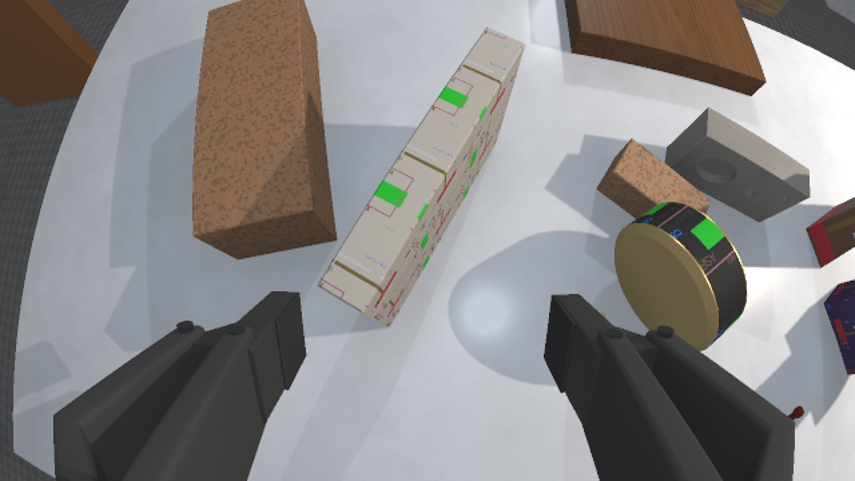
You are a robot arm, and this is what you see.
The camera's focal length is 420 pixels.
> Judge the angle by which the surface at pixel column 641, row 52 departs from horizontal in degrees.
89
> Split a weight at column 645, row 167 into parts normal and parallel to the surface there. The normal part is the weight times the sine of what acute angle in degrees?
90
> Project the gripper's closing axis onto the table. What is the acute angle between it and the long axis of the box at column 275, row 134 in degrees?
79
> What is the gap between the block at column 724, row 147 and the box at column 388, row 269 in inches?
5.1
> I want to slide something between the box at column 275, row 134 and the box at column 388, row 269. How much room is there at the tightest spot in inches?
1.4
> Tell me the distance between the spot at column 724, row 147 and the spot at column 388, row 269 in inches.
8.8
